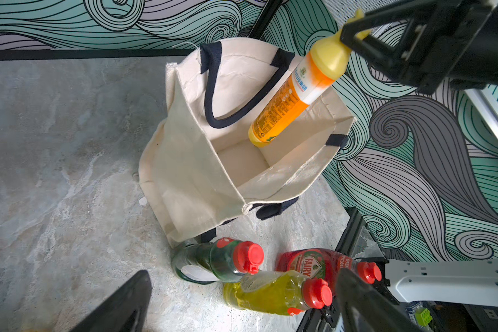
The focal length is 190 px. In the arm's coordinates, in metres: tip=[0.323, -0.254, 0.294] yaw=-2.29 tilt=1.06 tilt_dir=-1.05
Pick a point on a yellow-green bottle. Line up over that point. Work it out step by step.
Yellow-green bottle: pixel (282, 293)
Spot straight below the gripper: (157, 278)
Gap right in the picture ≈ 0.143 m
Gap up in the picture ≈ -0.018 m
Picture right, in the arm's axes = (cos(yaw), sin(yaw)) = (cos(-2.29), sin(-2.29)) = (-0.659, -0.752)
Picture up, in the arm's axes = (-sin(yaw), cos(yaw)) = (0.752, -0.659)
Move = gap right * picture right + gap up * picture up = 0.143 * (-0.659, -0.752) + (-0.018) * (0.752, -0.659) = (-0.108, -0.096) m
Target = tip + move = (0.323, -0.254) + (-0.108, -0.096) = (0.215, -0.350) m
Length of the move = sqrt((-0.108)^2 + (-0.096)^2) = 0.144 m
Lined up before moving (within 0.02 m)? 0.144 >= 0.02, so no
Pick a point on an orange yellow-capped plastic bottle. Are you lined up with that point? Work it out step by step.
Orange yellow-capped plastic bottle: pixel (323, 66)
Spot straight below the gripper: (157, 278)
Gap right in the picture ≈ 0.110 m
Gap up in the picture ≈ 0.221 m
Picture right, in the arm's axes = (cos(yaw), sin(yaw)) = (cos(-2.29), sin(-2.29)) = (-0.659, -0.752)
Picture up, in the arm's axes = (-sin(yaw), cos(yaw)) = (0.752, -0.659)
Move = gap right * picture right + gap up * picture up = 0.110 * (-0.659, -0.752) + 0.221 * (0.752, -0.659) = (0.094, -0.228) m
Target = tip + move = (0.323, -0.254) + (0.094, -0.228) = (0.417, -0.482) m
Length of the move = sqrt(0.094^2 + (-0.228)^2) = 0.247 m
Lined up (within 0.02 m)? 0.247 >= 0.02, so no
